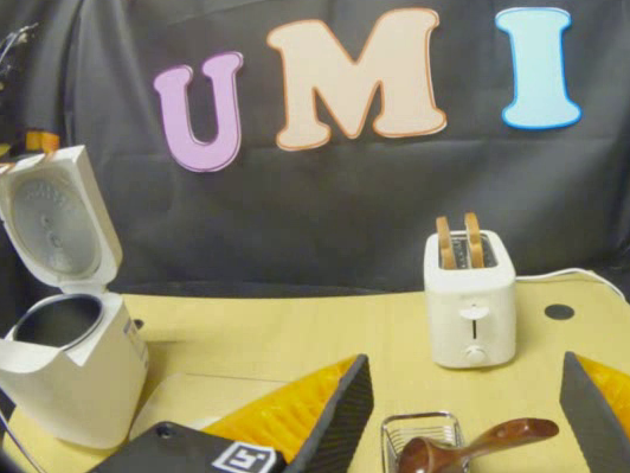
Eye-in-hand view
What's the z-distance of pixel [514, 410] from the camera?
~39.4 cm
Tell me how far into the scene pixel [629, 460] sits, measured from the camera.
~5.2 cm
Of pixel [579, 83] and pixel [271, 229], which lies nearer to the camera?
pixel [579, 83]
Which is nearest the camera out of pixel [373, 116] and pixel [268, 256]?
pixel [373, 116]
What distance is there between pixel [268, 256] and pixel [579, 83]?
~81.7 cm
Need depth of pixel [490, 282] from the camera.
~43.5 cm
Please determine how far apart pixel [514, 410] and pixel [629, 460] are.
~42.8 cm
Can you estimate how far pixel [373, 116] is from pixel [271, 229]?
~36.7 cm
